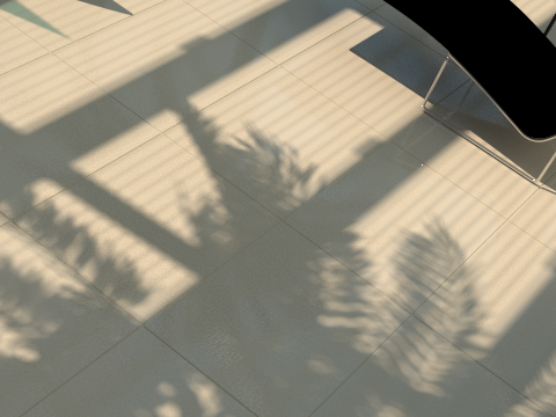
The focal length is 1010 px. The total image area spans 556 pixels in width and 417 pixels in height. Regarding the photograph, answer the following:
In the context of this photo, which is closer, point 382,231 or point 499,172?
point 382,231

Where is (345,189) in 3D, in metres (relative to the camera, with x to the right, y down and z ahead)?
(0.36, -0.09, 5.64)

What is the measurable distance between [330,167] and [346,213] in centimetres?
37

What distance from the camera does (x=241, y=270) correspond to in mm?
4906

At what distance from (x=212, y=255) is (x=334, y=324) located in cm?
67

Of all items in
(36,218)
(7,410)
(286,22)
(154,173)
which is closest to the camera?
(7,410)

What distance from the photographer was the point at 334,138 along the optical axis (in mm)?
5960

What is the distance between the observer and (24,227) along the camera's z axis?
15.3 ft

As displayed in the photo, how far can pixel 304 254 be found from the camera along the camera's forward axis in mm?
5138

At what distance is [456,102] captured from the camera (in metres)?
6.66

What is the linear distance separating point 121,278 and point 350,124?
2.04 m

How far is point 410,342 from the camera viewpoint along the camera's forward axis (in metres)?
4.90

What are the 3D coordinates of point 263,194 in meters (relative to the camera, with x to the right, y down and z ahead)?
(-0.08, -0.07, 5.39)

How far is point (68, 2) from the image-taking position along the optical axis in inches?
242

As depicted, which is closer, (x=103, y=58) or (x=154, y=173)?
(x=154, y=173)

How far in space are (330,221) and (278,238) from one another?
36 centimetres

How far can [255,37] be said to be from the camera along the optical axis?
6496mm

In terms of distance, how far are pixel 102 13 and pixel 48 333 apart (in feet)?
8.39

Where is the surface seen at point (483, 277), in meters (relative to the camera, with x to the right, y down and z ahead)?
(1.07, 0.37, 5.45)

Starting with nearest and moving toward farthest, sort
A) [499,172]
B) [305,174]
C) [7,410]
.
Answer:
1. [7,410]
2. [305,174]
3. [499,172]

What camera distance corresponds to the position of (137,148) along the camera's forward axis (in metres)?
5.34

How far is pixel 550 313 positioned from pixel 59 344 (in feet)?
8.60

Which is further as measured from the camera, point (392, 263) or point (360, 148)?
point (360, 148)
